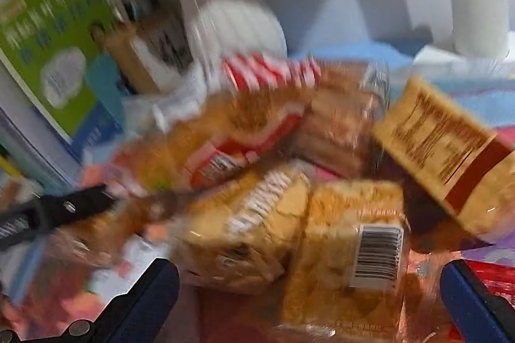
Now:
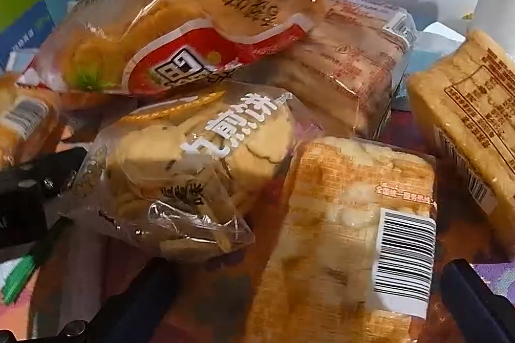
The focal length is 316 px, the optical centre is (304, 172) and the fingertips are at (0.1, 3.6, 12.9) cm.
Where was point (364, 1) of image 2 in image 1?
[343, 66]
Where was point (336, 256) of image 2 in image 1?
[334, 259]
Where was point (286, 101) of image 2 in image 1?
[299, 170]
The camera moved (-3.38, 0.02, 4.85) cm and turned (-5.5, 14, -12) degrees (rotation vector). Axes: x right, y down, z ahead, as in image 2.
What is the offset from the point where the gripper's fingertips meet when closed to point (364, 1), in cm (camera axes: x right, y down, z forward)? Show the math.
Match in image 1: (343, 66)
Lens distortion: noticeable, but triangulation still works here
Corrected for the turn = (343, 66) rotated by (5.5, -14, 12) degrees = (291, 35)
Disparity in x = 291 - 364 = -73 px
Pixels from centre = 291 - 304 = -13 px
Depth = (focal length × move right - pixels from centre × move ahead) / disparity = (316 × (-3.38) - (-13) × 4.85) / (-73) = (-1068.08 - (-63.05)) / (-73) = -1005.03 / (-73) = 13.8 cm
Right of the camera ≈ 3.0 cm
Down from the camera ≈ -8.4 cm
From the fingertips = (right, down, depth) - fingertips = (3.0, -8.4, 13.8) - (0.1, 3.6, 12.9) = (2.9, -12.0, 0.9) cm
Would the fingertips close on that exact spot? no
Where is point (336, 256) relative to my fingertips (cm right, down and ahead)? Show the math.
Match in image 1: (334, 259)
Lens distortion: small
Corrected for the turn = (334, 259) rotated by (5.5, -14, 12) degrees = (241, 224)
Disparity in x = 241 - 336 = -95 px
Pixels from centre = 241 - 304 = -63 px
Depth = (focal length × move right - pixels from centre × move ahead) / disparity = (316 × (-3.38) - (-63) × 4.85) / (-95) = (-1068.08 - (-305.55)) / (-95) = -762.53 / (-95) = 8.0 cm
Right of the camera = (x - centre x) × depth / focal length = (336 - 304) × 8.0 / 316 = 0.8 cm
Down from the camera = (y - centre y) × depth / focal length = (256 - 172) × 8.0 / 316 = 2.1 cm
From the fingertips = (right, down, depth) - fingertips = (0.8, 2.1, 8.0) - (0.1, 3.6, 12.9) = (0.7, -1.5, -4.9) cm
Would the fingertips close on that exact spot? no
